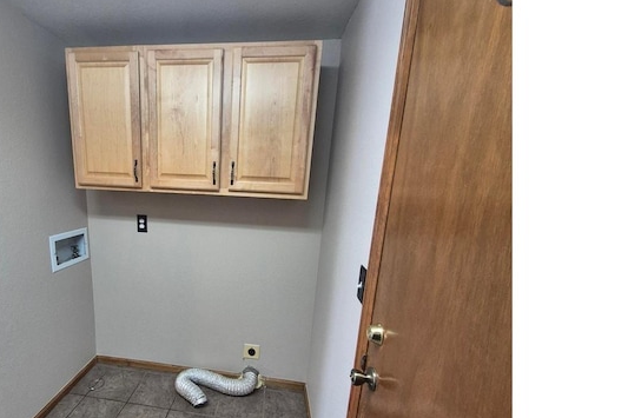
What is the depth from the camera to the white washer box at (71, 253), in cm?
174.6
